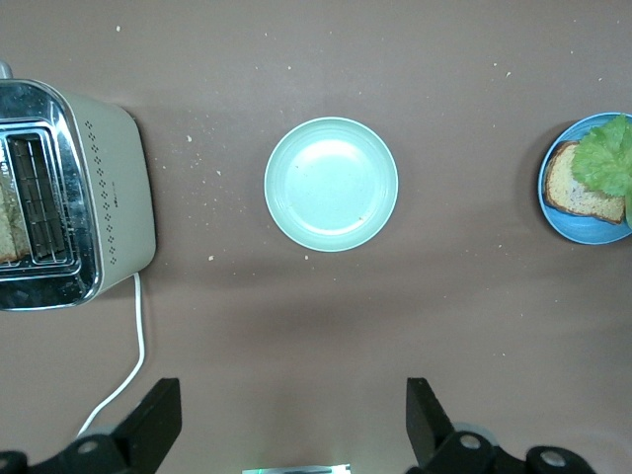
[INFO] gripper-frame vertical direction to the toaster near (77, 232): up
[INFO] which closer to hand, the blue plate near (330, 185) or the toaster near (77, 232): the toaster
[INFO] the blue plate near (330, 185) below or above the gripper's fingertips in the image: above
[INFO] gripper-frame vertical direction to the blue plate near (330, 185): up
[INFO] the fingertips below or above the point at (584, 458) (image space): above
